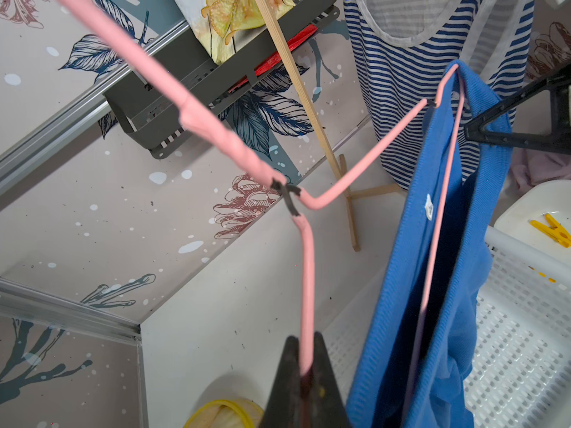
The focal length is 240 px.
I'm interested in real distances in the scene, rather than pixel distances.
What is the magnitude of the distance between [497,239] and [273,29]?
40.3cm

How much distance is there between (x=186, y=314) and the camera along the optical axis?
625 millimetres

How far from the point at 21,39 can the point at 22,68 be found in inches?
1.51

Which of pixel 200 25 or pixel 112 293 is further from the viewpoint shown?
pixel 112 293

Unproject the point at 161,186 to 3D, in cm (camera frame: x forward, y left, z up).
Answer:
(57.9, 28.9, 6.2)

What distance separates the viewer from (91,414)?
511 mm

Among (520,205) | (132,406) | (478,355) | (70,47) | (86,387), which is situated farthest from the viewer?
(132,406)

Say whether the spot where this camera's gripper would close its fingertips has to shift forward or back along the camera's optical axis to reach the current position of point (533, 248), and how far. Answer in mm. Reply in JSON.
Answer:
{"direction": "forward", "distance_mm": 191}

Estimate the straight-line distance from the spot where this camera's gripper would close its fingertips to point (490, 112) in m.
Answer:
0.241

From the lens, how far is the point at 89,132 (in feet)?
1.529

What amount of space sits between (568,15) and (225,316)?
0.963 metres

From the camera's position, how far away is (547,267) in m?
0.274

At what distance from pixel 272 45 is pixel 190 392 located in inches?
24.64

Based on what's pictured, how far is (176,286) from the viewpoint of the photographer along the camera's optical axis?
0.724 metres

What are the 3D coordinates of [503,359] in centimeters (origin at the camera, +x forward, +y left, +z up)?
(32.0, -30.2, -18.8)

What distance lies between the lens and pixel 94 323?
622mm

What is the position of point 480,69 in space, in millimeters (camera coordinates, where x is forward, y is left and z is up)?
(262, -225, 156)

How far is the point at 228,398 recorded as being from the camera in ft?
1.536

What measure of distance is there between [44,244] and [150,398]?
37.2cm

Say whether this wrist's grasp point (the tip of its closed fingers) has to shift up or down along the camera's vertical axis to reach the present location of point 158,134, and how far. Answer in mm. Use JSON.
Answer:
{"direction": "up", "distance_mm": 158}

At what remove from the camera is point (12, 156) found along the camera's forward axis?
39.6cm

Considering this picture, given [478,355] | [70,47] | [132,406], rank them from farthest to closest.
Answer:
[132,406] > [70,47] > [478,355]

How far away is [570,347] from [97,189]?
0.812 metres

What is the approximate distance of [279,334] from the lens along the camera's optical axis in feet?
1.603

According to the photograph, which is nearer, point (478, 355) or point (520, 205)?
point (478, 355)

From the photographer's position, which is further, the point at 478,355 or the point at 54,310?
the point at 54,310

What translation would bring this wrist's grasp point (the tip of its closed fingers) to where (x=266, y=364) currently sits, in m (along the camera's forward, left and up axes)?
(0.373, 0.041, -0.221)
